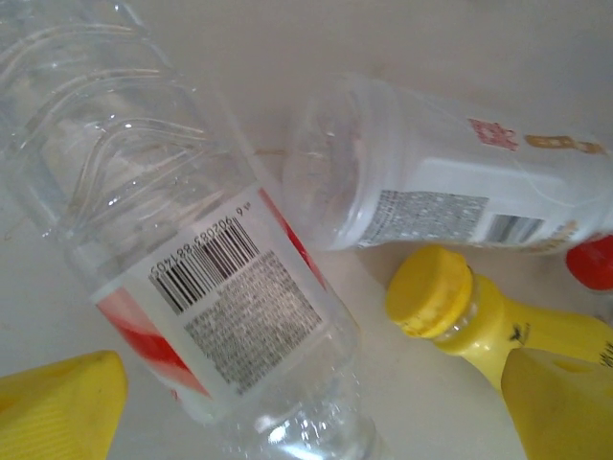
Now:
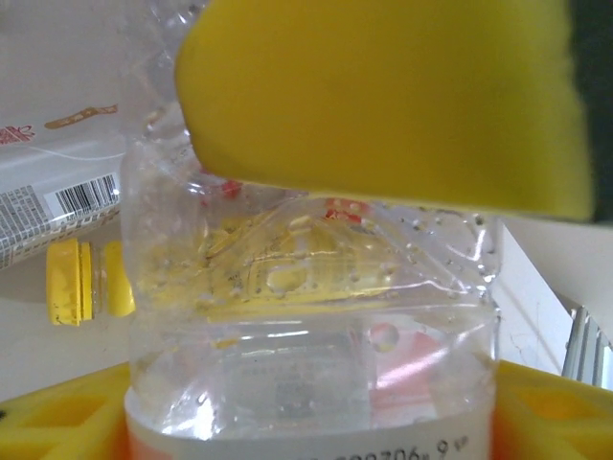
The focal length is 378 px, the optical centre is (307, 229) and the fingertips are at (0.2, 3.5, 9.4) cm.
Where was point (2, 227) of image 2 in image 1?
[443, 225]
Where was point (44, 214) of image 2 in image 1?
[474, 230]
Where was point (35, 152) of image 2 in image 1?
[513, 167]
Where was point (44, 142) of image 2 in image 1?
[523, 159]
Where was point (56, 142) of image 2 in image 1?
[531, 163]
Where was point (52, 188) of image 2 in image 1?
[497, 208]
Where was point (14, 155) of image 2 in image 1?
[495, 161]
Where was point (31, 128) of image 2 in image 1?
[514, 136]
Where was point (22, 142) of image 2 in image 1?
[508, 150]
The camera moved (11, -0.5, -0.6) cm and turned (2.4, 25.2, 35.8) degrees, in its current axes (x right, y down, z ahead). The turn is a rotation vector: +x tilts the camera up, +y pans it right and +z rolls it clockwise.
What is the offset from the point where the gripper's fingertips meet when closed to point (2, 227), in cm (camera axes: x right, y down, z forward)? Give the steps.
Match in image 1: (443, 225)
Lens distortion: small
With the camera's turn undone = (443, 225) rotated by (-2.4, -25.2, -35.8) degrees = (260, 215)
Disparity in x = 260 - 2 = 258 px
Pixels from centre = 260 - 307 = -47 px
Depth = (focal length * move right - pixels from centre * move ahead) / disparity = (378 * 11 - (-47) * (-0.6)) / 258 = (4158 - 28.2) / 258 = 4129.8 / 258 = 16.0 cm
Right of the camera: about -13.1 cm
Down from the camera: about -0.1 cm
Offset = (right, down, depth) - fingertips = (-13.1, -0.1, 16.0) - (0.2, 3.5, 9.4) = (-13.3, -3.6, 6.6) cm
Between the fingers? no
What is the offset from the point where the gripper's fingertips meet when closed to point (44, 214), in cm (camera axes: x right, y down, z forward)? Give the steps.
Match in image 1: (474, 230)
Lens distortion: small
With the camera's turn undone = (474, 230) rotated by (-2.4, -25.2, -35.8) degrees = (284, 203)
Disparity in x = 284 - 44 = 240 px
Pixels from centre = 284 - 307 = -23 px
Depth = (focal length * move right - pixels from centre * move ahead) / disparity = (378 * 11 - (-23) * (-0.6)) / 240 = (4158 - 13.8) / 240 = 4144.2 / 240 = 17.3 cm
Right of the camera: about -12.2 cm
Down from the camera: about -0.7 cm
Offset = (right, down, depth) - fingertips = (-12.2, -0.7, 17.3) - (0.2, 3.5, 9.4) = (-12.4, -4.2, 7.9) cm
Between the fingers? no
